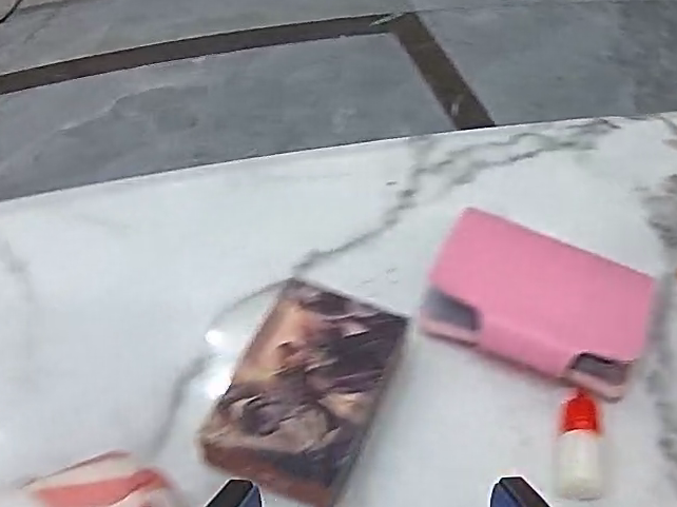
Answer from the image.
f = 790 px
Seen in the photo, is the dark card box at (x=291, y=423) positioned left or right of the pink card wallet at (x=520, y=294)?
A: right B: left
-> B
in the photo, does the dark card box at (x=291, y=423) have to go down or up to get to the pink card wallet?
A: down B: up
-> B
